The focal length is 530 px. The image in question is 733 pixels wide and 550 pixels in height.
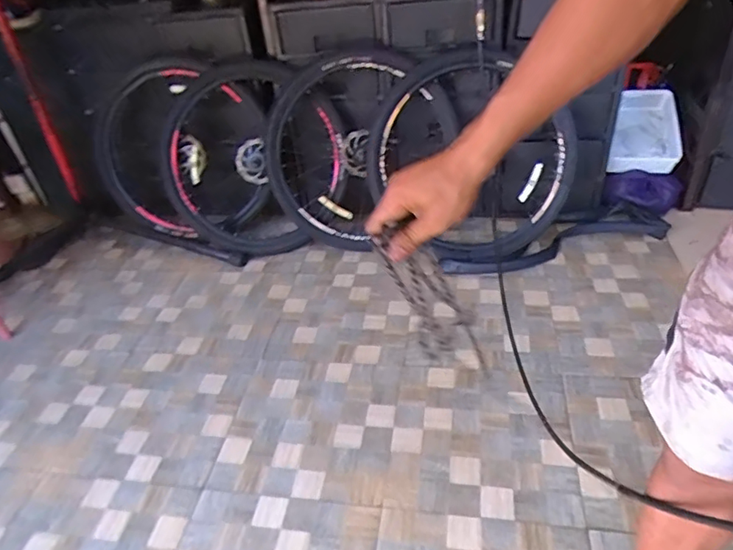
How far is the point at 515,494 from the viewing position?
1087 mm

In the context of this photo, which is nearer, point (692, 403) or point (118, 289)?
point (692, 403)

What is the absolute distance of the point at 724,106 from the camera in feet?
5.22

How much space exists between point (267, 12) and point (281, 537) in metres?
1.47

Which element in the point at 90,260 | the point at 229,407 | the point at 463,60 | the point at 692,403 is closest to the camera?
the point at 692,403

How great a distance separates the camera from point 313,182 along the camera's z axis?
5.944 feet

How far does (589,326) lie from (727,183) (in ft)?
2.55

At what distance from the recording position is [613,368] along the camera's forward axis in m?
1.31

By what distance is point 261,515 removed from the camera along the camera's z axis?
1.10 metres

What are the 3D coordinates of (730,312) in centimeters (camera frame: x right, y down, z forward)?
(36.7, 3.7, 54.0)

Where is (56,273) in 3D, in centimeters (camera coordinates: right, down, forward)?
(-113.2, -0.7, 193.1)

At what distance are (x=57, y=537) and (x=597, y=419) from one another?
119.1cm

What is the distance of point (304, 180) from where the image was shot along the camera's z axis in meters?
1.81

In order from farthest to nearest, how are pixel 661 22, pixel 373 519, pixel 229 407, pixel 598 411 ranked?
pixel 229 407, pixel 598 411, pixel 373 519, pixel 661 22

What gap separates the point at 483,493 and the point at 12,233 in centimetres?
206.2

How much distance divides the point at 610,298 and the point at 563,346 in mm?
272

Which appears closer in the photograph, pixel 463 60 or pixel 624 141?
pixel 463 60

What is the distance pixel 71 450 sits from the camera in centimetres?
129.1

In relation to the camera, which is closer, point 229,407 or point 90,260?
point 229,407

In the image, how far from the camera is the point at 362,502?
1.11 metres

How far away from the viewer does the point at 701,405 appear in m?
0.58

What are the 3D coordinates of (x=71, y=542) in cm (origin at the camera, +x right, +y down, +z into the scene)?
(-61.4, 55.5, 110.0)

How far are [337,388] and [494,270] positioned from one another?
24.26 inches
